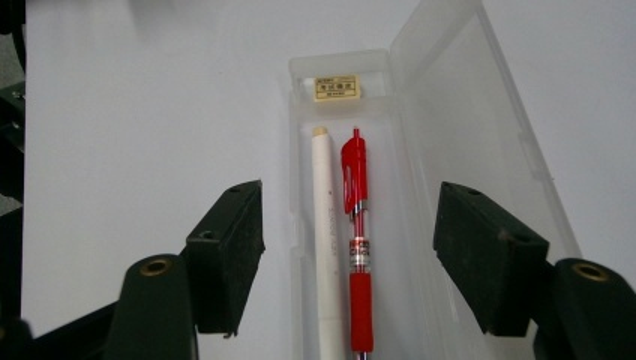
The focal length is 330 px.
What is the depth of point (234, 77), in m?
0.26
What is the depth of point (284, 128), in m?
0.23
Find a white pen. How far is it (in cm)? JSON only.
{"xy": [323, 225], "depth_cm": 19.2}
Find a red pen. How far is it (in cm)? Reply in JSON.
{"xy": [357, 225], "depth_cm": 18.9}
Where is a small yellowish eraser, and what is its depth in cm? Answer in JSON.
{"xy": [336, 87], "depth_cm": 22.7}
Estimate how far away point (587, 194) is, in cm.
19.2
